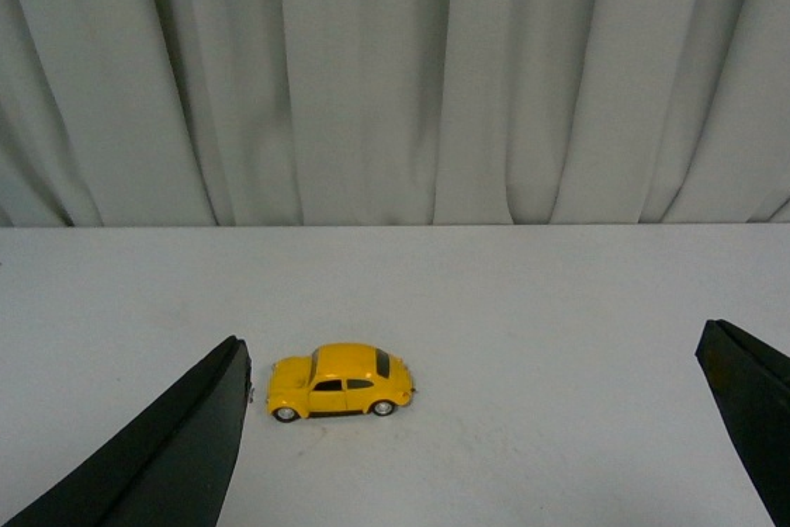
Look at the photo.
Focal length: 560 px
What distance lies between the yellow beetle toy at (342, 381) and the tips of the gripper in metres? No need to be exact. -> ~0.29 meters.
